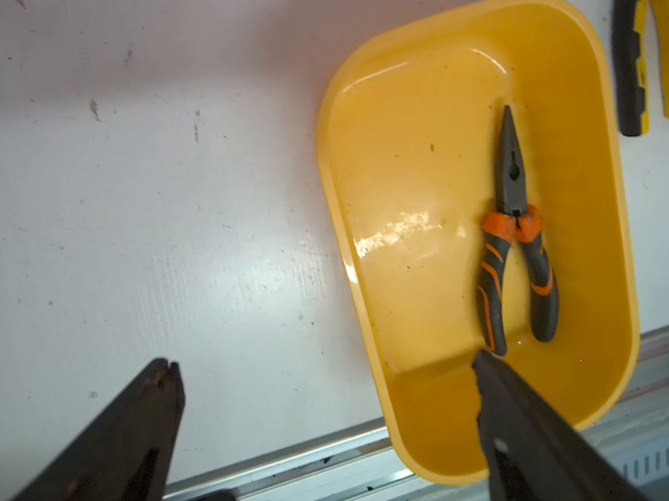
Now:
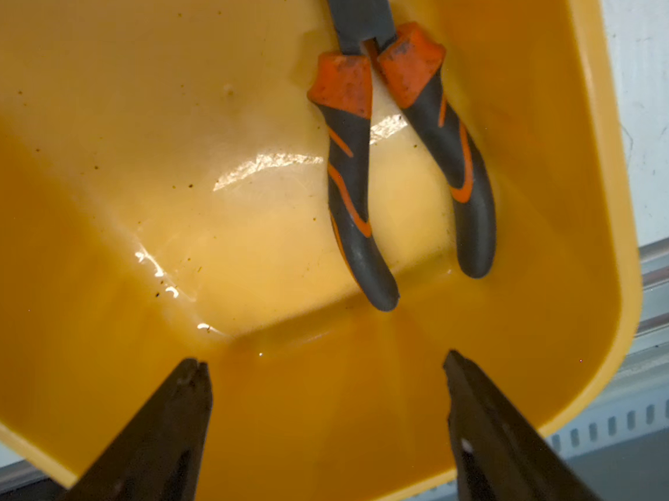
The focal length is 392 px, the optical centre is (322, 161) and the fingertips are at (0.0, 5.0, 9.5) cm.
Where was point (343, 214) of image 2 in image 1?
[489, 292]
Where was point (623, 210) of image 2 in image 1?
[634, 306]
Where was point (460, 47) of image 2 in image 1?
[550, 219]
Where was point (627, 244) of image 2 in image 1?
[636, 325]
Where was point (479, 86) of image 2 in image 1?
[559, 238]
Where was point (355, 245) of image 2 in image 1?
[495, 309]
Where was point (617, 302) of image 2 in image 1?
[627, 358]
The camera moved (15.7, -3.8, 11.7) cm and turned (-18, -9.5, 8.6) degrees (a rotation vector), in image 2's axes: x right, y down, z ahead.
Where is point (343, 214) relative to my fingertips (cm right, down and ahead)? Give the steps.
In image 1: (489, 292)
Lens distortion: small
Corrected for the turn = (489, 292) rotated by (18, 9.5, -8.6) degrees = (572, 138)
Parallax in x = 572 - 343 = 229 px
Pixels from centre = 572 - 322 = 250 px
Depth = (focal length · move right - pixels from centre · move ahead) / parallax = (392 · 15.7 - 250 · 11.7) / 229 = (6154.4 - 2925) / 229 = 3229.4 / 229 = 14.1 cm
Right of the camera = (x - centre x) · depth / focal length = (343 - 322) · 14.1 / 392 = 0.8 cm
Down from the camera = (y - centre y) · depth / focal length = (214 - 161) · 14.1 / 392 = 1.9 cm
From the fingertips = (right, down, depth) - fingertips = (0.8, 1.9, 14.1) - (0.0, 5.0, 9.5) = (0.8, -3.1, 4.6) cm
Would closing now pinch that exact spot? no
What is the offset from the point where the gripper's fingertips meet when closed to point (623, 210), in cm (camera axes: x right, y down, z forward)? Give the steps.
In image 1: (634, 306)
Lens distortion: small
Corrected for the turn = (634, 306) rotated by (18, 9.5, -8.6) degrees = (748, 132)
Parallax in x = 748 - 623 = 125 px
Pixels from centre = 748 - 322 = 426 px
Depth = (focal length · move right - pixels from centre · move ahead) / parallax = (392 · 15.7 - 426 · 11.7) / 125 = (6154.4 - 4984.2) / 125 = 1170.2 / 125 = 9.4 cm
Right of the camera = (x - centre x) · depth / focal length = (623 - 322) · 9.4 / 392 = 7.2 cm
Down from the camera = (y - centre y) · depth / focal length = (210 - 161) · 9.4 / 392 = 1.2 cm
From the fingertips = (right, down, depth) - fingertips = (7.2, 1.2, 9.4) - (0.0, 5.0, 9.5) = (7.2, -3.8, -0.1) cm
Would closing now pinch that exact spot? no
